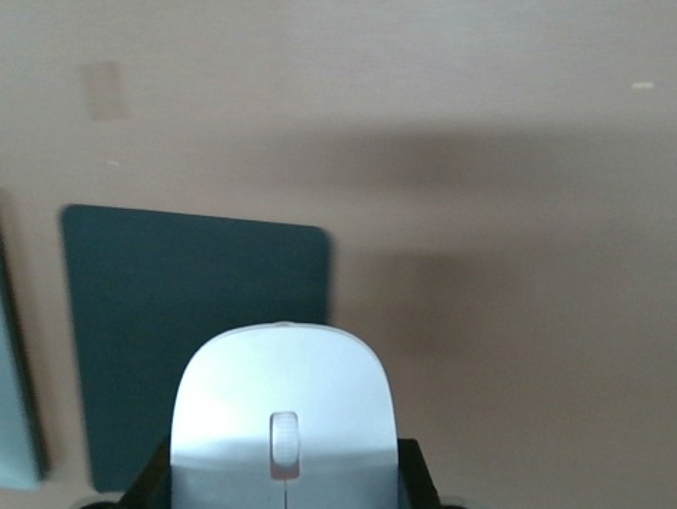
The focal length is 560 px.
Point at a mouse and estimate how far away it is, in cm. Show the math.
Pixel: (286, 459)
Opposite edges: (170, 457), (397, 457)
Size in pixels = 397 - 170 = 227 px
Real size: about 6.0 cm
Depth = focal length * real size / size in pixels = 560 * 6.0 / 227 = 14.8 cm
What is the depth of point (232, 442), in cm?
14.6
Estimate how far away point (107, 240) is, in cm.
32.2
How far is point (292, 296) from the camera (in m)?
0.312
